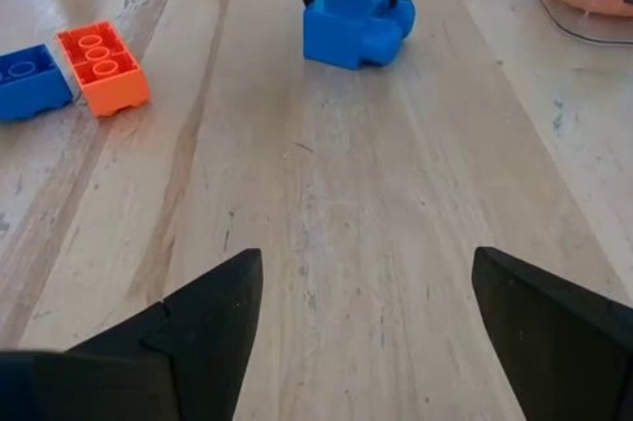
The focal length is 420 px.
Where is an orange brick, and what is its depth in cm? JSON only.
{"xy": [108, 72], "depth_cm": 22.2}
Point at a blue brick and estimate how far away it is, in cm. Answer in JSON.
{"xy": [9, 86], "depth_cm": 21.2}
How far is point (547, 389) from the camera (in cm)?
7.6
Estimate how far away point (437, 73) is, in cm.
27.1
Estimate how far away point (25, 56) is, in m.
0.230
